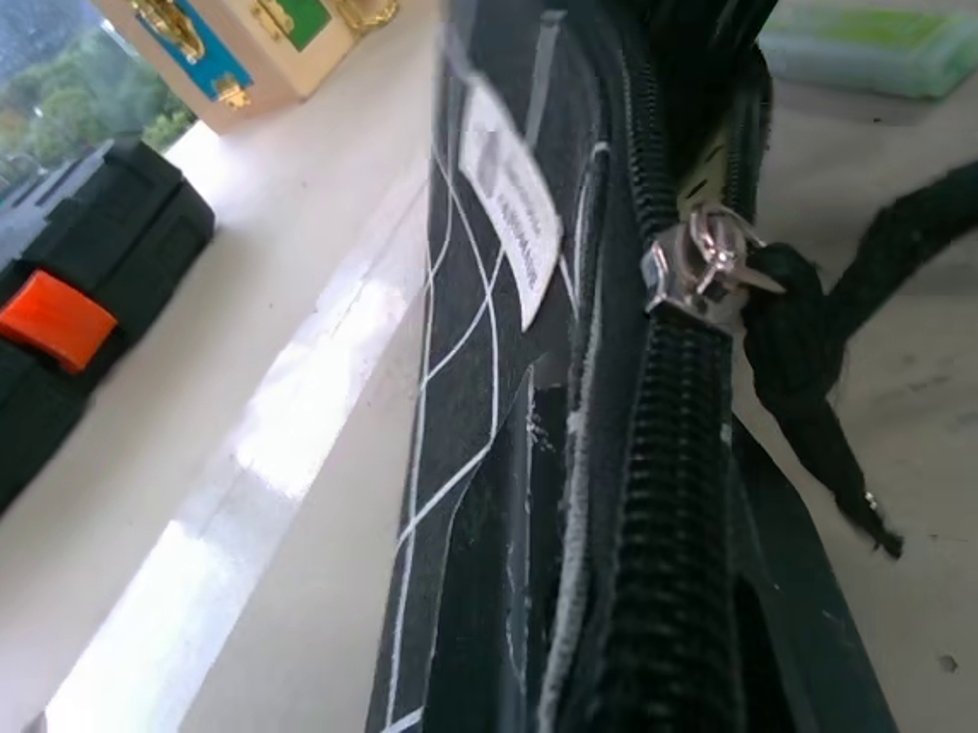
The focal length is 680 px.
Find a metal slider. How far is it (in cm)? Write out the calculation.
Pixel: (695, 267)
Edges: (667, 231), (738, 314)
Size in pixels = √((738 - 667)² + (314 - 231)²) = 109 px
Physical size ≈ 1.1 cm
Distance from the camera = focal length · physical size / size in pixels = 680 · 1.1 / 109 = 6.9 cm
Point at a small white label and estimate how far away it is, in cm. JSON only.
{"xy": [500, 168], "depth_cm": 11.9}
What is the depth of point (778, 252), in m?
0.071
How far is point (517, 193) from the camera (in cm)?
11.0
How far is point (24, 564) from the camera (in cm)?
22.0
